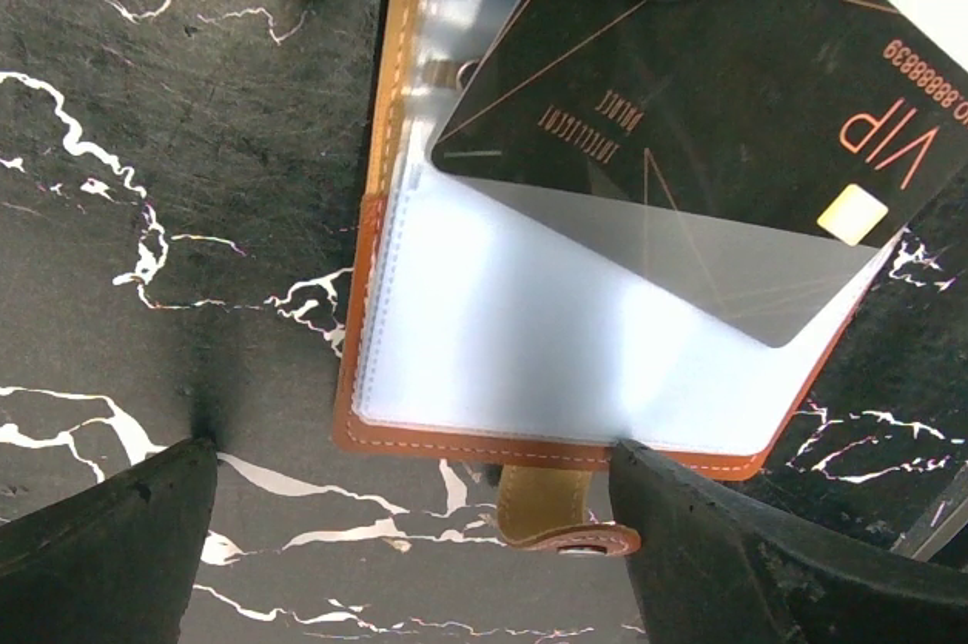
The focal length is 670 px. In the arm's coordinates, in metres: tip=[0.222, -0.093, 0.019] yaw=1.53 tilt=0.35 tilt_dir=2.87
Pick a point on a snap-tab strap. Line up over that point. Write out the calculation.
Snap-tab strap: pixel (543, 493)
Going straight down, the gripper lands at: (408, 455)
Gap right in the picture ~ 0.029 m
Gap up in the picture ~ -0.006 m
Picture right, in the arm's axes = (cos(yaw), sin(yaw)) = (cos(1.53), sin(1.53)) = (0.041, 0.999)
Picture up, in the arm's axes = (-sin(yaw), cos(yaw)) = (-0.999, 0.041)
Move = gap right * picture right + gap up * picture up = 0.029 * (0.041, 0.999) + (-0.006) * (-0.999, 0.041) = (0.007, 0.029) m
New position = tip + move = (0.222, -0.093) + (0.007, 0.029) = (0.229, -0.064) m
Distance to move = sqrt(0.007**2 + 0.029**2) = 0.030 m
Lined up already (within 0.02 m)? 0.030 >= 0.02, so no
